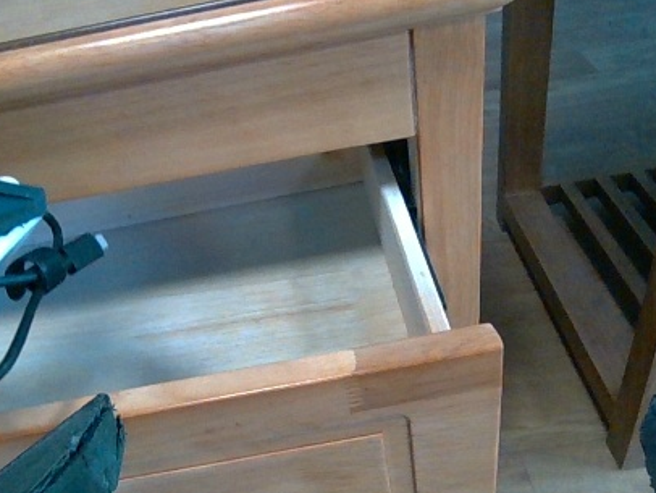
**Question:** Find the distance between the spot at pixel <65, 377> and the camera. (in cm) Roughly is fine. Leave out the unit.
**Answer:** 43

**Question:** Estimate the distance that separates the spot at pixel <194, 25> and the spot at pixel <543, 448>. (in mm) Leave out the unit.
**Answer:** 563

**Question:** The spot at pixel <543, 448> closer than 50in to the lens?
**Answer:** yes

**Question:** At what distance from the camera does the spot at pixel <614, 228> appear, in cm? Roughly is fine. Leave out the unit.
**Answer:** 86

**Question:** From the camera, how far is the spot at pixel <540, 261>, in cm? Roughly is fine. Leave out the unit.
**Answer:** 82

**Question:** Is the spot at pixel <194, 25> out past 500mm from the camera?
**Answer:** no

